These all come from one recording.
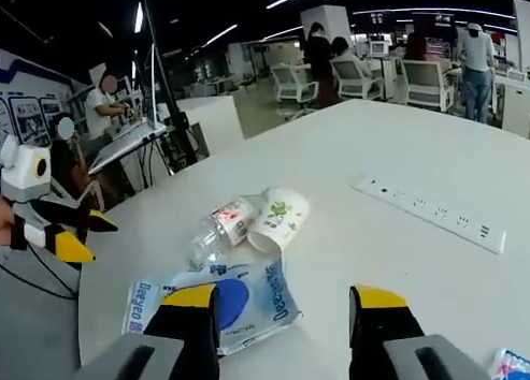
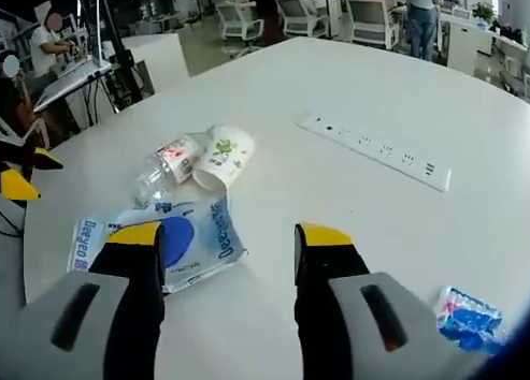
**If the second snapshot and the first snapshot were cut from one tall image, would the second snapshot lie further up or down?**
Down.

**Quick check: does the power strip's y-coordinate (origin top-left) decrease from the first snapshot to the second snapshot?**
Yes.

